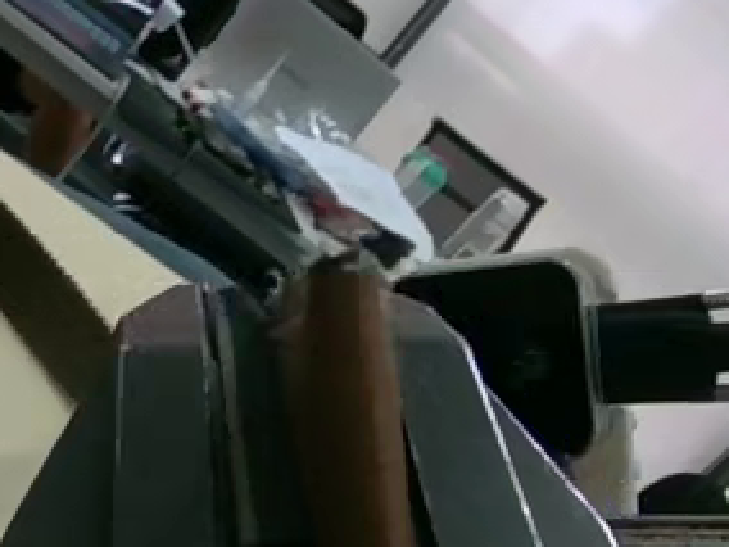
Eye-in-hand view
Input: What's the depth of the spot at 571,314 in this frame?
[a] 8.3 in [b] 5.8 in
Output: a
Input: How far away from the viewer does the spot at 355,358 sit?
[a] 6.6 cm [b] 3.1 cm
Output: a
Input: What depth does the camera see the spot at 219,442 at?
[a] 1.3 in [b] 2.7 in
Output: b
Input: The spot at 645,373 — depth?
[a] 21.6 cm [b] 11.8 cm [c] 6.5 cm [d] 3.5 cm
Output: a
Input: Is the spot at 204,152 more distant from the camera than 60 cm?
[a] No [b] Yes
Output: b
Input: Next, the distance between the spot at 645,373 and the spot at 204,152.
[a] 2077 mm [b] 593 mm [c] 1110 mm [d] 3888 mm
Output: c
